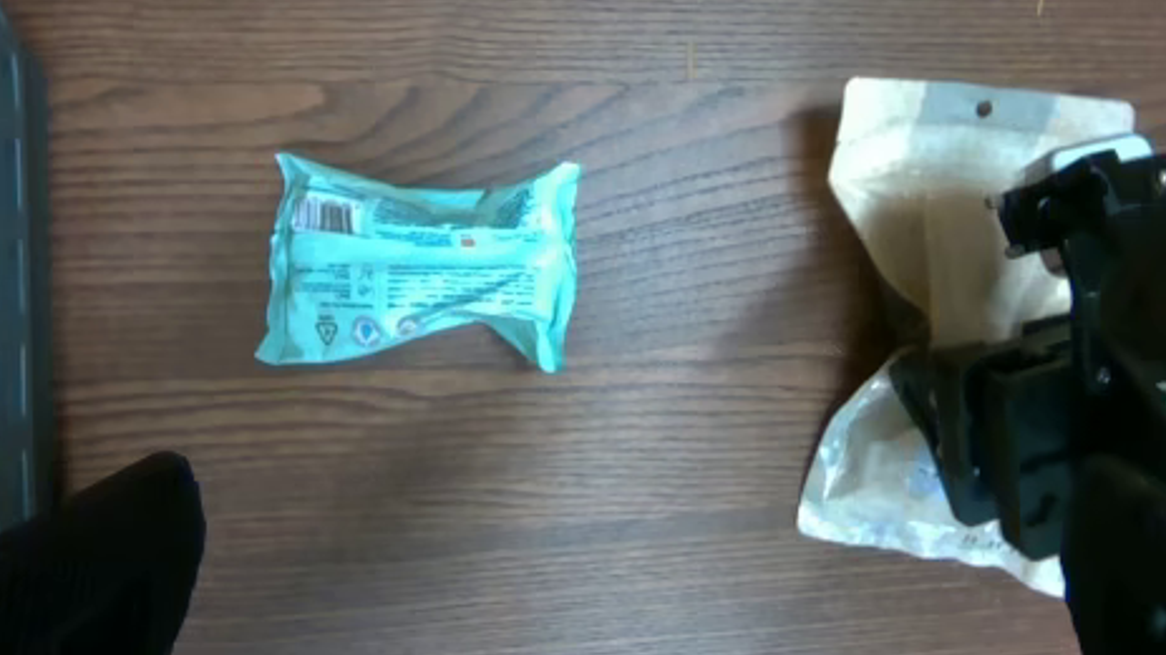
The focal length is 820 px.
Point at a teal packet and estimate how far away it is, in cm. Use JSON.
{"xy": [401, 263], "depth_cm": 31.9}
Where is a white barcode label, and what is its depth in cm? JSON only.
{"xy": [323, 212], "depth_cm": 32.2}
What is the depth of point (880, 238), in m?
0.373
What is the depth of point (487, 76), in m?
0.361
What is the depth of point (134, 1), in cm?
34.1
